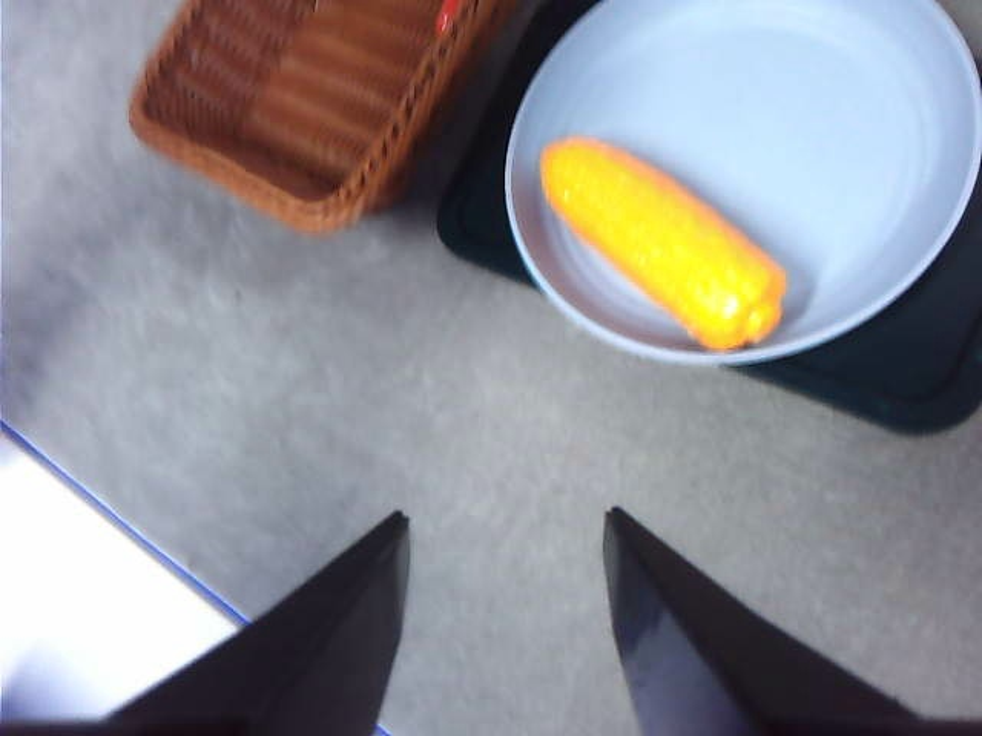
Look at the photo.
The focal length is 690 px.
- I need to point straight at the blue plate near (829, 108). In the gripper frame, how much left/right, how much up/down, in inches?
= 5.8 right, then 2.6 up
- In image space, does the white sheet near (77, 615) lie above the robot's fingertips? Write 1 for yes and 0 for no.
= 0
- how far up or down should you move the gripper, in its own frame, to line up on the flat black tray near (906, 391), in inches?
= 1.6 down
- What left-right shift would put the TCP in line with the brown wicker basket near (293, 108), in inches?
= 5.1 left
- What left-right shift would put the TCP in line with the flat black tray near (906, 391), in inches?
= 6.4 right
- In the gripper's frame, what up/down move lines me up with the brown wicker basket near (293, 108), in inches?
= 2.6 up
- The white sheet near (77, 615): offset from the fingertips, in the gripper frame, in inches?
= 9.8 left, then 8.3 down, then 8.7 forward
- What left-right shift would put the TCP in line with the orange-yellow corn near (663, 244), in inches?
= 2.6 right
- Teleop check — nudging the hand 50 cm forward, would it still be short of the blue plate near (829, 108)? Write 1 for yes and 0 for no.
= 0
